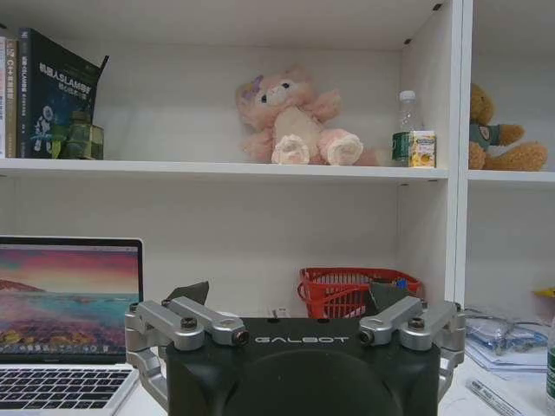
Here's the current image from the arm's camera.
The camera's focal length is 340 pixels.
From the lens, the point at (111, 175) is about 71 centimeters away.
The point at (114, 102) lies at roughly 84 centimeters from the camera.
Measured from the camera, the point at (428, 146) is 67 centimeters away.
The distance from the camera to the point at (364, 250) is 87 centimeters.
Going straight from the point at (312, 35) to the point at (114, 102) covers 51 centimeters.
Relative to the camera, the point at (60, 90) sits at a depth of 73 centimeters.
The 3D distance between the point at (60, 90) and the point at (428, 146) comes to 78 centimeters.
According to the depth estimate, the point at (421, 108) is 74 centimeters from the camera.
